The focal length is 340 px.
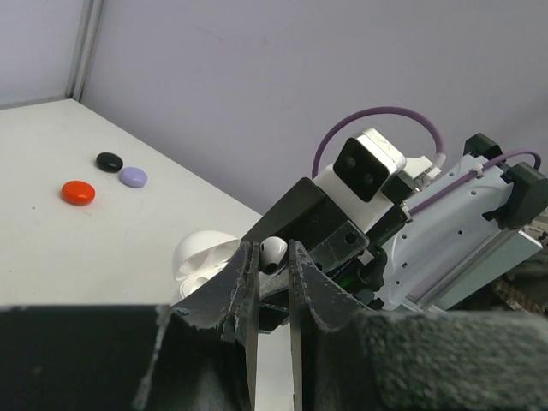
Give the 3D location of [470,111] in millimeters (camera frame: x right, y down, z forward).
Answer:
(389, -193, 660)

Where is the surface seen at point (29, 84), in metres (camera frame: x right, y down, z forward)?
(-0.516, -0.262, 0.699)

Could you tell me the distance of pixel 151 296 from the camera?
48.1cm

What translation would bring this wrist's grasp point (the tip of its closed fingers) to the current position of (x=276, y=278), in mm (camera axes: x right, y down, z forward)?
(2, 26, 61)

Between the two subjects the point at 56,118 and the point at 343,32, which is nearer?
the point at 343,32

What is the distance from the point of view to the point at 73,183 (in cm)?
54.8

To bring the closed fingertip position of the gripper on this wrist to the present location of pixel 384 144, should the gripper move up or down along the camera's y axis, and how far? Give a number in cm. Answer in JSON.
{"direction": "up", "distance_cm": 6.4}

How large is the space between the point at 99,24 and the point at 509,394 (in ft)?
3.069

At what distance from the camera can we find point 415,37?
62.8cm

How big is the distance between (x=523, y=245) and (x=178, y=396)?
0.911 m

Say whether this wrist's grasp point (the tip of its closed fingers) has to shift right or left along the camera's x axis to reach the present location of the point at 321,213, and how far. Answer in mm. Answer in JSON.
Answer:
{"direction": "right", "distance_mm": 35}

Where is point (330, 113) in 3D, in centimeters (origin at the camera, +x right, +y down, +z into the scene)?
(12.1, -20.5, 71.9)

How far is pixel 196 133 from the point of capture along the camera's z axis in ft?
2.631

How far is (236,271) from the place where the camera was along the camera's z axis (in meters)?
0.106

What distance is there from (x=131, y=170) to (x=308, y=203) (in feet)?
1.691

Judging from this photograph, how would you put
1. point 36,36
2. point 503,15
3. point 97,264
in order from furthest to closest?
point 36,36 > point 503,15 > point 97,264

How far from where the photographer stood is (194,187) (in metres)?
0.753

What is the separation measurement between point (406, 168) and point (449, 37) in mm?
529

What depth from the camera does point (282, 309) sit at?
230mm

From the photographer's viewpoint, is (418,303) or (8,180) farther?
(418,303)

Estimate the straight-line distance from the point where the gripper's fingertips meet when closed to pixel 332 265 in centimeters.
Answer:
8.8

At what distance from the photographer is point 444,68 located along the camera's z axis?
63.9cm

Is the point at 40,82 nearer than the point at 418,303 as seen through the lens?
Yes

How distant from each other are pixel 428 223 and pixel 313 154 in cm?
41.0

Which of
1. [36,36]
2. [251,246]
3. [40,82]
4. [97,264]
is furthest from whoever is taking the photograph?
[40,82]

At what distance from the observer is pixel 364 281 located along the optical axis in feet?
1.170

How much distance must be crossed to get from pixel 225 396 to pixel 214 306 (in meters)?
0.019
